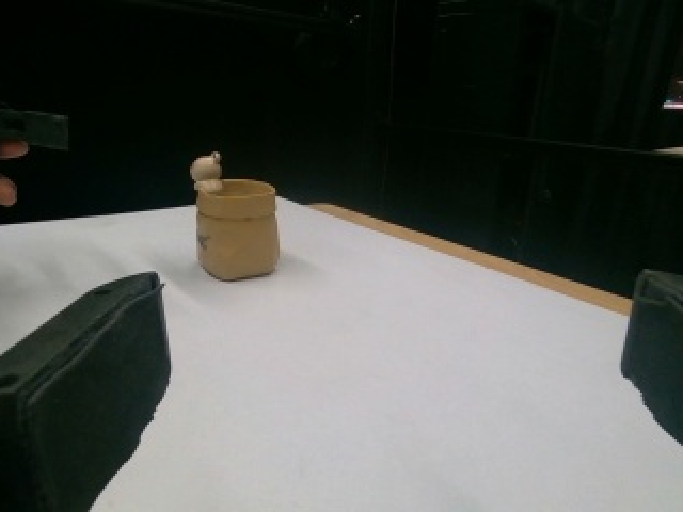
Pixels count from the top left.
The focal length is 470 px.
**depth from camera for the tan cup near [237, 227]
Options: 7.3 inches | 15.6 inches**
15.6 inches

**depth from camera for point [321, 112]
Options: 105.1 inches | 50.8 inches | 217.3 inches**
50.8 inches

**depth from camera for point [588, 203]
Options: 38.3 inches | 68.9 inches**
68.9 inches

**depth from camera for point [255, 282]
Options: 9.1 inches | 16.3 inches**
16.3 inches

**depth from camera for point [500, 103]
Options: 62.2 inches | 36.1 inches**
62.2 inches

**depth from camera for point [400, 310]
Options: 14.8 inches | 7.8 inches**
14.8 inches

